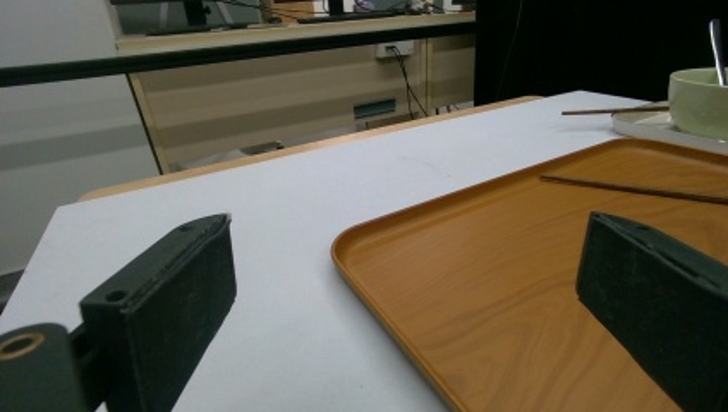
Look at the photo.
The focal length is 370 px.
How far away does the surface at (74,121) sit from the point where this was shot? Roughly 113.1 centimeters.
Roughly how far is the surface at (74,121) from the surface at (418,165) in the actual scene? Roughly 120.9 centimeters.
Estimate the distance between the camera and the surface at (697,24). Roughly 92.0 centimeters.
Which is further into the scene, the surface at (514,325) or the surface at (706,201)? The surface at (706,201).
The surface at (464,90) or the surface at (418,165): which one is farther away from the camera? The surface at (464,90).
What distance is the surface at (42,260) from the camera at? Roughly 29.1 centimeters.
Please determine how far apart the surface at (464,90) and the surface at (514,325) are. Roughly 172.3 centimeters.
